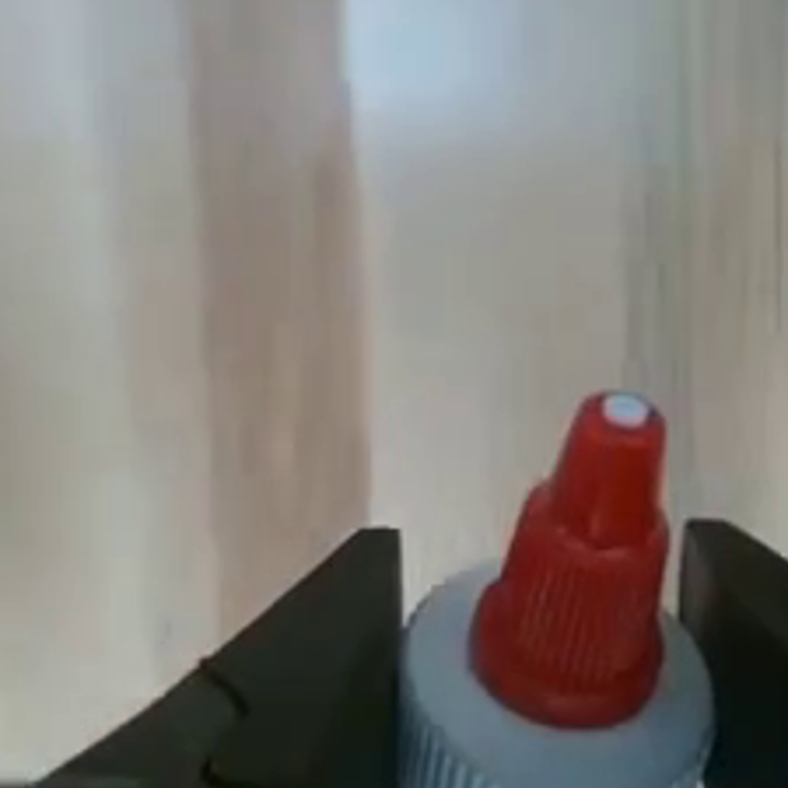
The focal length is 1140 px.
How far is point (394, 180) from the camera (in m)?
0.18
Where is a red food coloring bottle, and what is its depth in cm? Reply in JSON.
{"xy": [544, 744], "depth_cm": 8.5}
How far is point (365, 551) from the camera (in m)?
0.10
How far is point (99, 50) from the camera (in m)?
0.18
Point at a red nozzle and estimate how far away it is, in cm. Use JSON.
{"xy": [593, 523], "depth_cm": 8.1}
